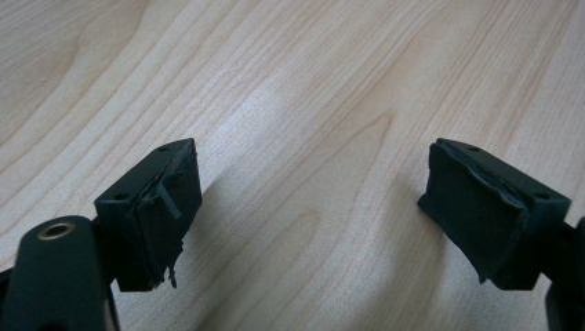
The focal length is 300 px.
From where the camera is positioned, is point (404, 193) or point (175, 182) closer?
point (175, 182)

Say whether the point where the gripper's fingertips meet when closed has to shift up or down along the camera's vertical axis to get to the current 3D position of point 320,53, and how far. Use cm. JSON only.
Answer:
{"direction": "up", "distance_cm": 5.5}

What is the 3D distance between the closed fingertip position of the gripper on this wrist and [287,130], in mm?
23

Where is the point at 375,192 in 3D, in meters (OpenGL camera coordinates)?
(0.029, -0.009, -0.103)

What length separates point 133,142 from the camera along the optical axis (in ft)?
0.361

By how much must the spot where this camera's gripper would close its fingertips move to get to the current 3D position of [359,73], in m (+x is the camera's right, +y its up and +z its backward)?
(0.018, 0.045, -0.011)

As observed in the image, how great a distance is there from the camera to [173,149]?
81 mm

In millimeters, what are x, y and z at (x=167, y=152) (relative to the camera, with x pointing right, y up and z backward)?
(-33, 3, -80)

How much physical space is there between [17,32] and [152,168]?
0.123 metres

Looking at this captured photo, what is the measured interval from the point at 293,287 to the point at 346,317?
1.8 cm

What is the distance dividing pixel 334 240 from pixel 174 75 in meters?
0.092

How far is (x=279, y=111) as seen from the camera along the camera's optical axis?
116 mm

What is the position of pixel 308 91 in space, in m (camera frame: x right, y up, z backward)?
(0.007, 0.029, -0.120)

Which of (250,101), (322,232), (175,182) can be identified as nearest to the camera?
(175,182)

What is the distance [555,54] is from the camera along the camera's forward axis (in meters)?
0.129

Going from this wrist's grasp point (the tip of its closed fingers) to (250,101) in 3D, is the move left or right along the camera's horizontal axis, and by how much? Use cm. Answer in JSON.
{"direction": "left", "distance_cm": 2.7}

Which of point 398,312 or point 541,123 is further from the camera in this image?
point 541,123

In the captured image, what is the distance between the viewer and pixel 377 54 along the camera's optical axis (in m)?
0.128

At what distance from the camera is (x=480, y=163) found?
0.074 m

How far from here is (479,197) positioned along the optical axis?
72mm

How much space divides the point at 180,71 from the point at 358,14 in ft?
0.277

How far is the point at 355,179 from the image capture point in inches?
4.12

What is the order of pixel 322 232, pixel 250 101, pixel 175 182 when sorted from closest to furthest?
pixel 175 182 → pixel 322 232 → pixel 250 101

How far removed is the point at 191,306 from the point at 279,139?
0.202 feet

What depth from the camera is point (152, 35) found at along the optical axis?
5.21 inches

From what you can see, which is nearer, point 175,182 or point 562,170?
point 175,182

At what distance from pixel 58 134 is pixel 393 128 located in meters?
0.126
